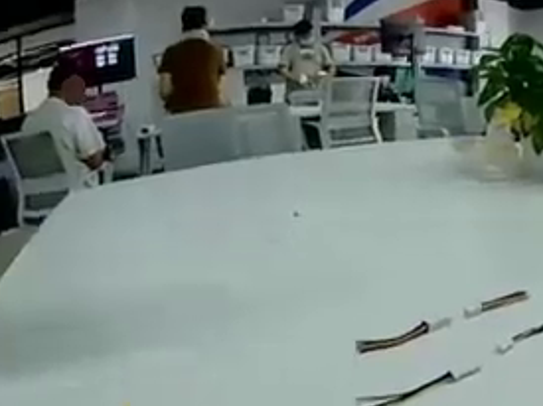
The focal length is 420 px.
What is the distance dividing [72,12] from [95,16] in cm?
41.7

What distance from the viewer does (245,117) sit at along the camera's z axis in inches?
53.73

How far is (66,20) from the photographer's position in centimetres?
487.5

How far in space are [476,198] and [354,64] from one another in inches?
203.75

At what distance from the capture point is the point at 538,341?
0.920 ft

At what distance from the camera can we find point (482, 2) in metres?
5.888

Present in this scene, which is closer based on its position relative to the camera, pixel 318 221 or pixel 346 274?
pixel 346 274

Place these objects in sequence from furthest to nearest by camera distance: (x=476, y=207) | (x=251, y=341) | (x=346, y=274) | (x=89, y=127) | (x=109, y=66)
(x=109, y=66), (x=89, y=127), (x=476, y=207), (x=346, y=274), (x=251, y=341)

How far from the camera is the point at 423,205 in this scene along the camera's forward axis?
0.663 m

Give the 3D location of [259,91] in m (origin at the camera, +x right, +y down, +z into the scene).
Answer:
(-0.203, -1.477, 5.457)

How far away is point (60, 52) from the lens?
2.853 m

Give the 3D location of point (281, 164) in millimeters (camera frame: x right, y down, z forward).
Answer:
(25, -103, 1130)

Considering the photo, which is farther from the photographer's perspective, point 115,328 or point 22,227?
point 22,227

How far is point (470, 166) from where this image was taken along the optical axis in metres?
0.877

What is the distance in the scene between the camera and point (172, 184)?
1046mm

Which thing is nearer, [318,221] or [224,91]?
[318,221]

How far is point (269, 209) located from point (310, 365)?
1.446 ft

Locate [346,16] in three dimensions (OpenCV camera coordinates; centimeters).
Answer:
(95.7, -274.9, 563.0)

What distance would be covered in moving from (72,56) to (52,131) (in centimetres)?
123.2

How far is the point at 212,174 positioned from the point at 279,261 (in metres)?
0.634

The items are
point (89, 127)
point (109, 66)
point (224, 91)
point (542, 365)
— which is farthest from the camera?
point (109, 66)

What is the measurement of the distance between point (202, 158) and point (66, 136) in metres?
1.148

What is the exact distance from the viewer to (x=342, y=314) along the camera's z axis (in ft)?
1.243
